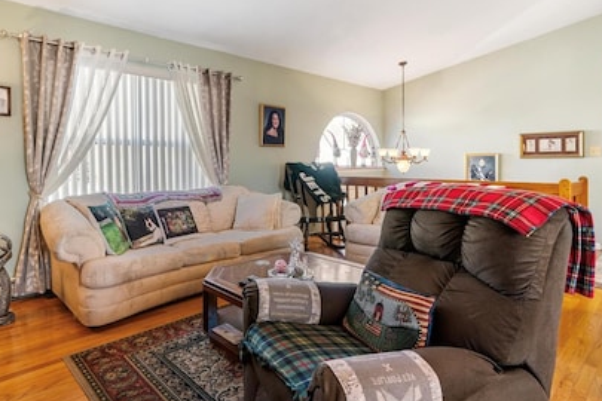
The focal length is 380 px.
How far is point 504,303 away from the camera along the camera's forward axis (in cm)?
126

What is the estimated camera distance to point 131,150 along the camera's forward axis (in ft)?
12.4

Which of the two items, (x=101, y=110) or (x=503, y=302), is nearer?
(x=503, y=302)

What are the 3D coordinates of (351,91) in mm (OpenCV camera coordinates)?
(842, -1886, 6305)

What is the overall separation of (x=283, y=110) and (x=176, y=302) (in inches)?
117

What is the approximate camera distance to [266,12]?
3565 millimetres

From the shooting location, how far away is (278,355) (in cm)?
140

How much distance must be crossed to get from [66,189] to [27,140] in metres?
0.55

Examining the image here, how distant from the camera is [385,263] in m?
1.72

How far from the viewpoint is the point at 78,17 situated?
3254 millimetres

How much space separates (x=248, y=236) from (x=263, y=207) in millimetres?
495

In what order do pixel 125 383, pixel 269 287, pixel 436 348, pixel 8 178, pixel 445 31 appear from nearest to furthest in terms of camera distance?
pixel 436 348, pixel 269 287, pixel 125 383, pixel 8 178, pixel 445 31

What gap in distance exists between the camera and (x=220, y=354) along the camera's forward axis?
233 cm

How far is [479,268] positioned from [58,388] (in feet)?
6.93

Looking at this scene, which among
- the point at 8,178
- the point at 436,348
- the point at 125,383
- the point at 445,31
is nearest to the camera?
the point at 436,348

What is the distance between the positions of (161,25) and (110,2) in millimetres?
582

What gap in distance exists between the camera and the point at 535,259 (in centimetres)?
124

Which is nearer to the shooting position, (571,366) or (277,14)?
(571,366)

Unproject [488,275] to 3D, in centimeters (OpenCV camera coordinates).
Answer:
(63, 24, 133)

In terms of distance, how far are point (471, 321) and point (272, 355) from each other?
690mm

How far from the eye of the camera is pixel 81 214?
116 inches

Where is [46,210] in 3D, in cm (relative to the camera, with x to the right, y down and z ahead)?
(-204, 7, 294)

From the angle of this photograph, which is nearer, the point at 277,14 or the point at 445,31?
the point at 277,14
